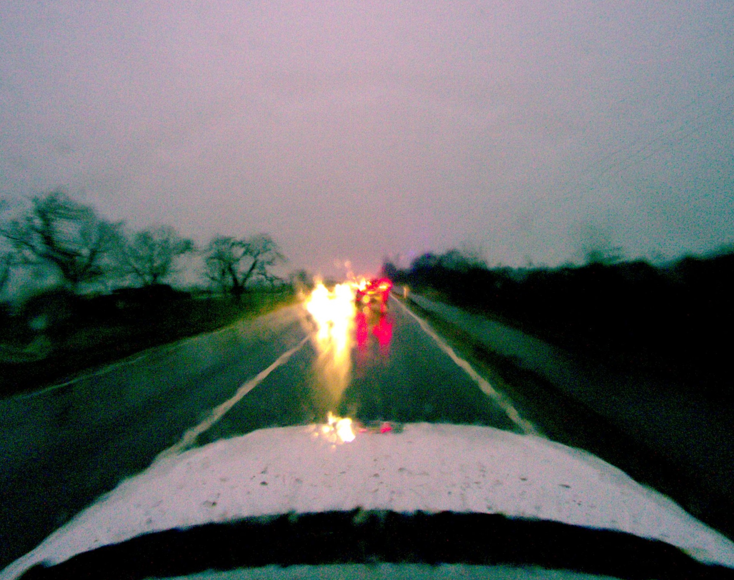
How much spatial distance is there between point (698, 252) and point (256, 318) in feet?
97.8

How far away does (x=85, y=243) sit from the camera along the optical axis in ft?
106

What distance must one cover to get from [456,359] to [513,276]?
13.2 metres

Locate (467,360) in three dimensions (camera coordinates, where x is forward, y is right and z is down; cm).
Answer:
(686, 181, 125)

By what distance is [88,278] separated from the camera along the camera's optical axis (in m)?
31.8

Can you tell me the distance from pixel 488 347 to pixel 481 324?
4.37m

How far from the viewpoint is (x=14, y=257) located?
97.0ft

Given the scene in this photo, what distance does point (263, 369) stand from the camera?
6556mm

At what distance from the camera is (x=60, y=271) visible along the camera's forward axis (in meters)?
30.3

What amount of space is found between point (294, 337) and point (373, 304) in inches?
373

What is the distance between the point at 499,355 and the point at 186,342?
817cm

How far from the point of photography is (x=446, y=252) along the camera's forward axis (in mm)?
53969

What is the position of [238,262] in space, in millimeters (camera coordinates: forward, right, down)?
(43609, -14597, -3163)

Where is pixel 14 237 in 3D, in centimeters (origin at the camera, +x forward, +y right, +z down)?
(2902, -2654, -392)

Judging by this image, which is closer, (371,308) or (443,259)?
(371,308)

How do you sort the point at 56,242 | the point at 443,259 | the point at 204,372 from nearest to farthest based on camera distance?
the point at 204,372 < the point at 56,242 < the point at 443,259

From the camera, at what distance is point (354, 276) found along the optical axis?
1896 cm

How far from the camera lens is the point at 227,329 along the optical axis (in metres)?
13.4

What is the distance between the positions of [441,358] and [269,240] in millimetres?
36393

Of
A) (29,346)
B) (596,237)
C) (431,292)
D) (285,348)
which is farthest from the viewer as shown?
(431,292)

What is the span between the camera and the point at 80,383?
22.3 ft

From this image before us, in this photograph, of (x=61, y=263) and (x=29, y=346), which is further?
(x=61, y=263)

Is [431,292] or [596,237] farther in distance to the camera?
[431,292]
